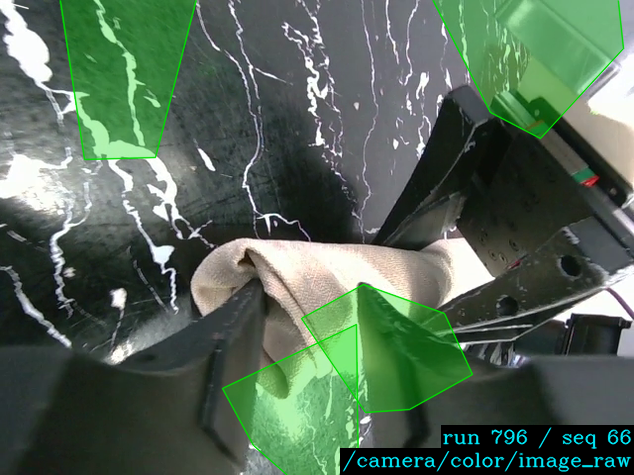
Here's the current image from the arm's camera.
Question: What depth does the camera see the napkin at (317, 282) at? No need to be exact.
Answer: 15 centimetres

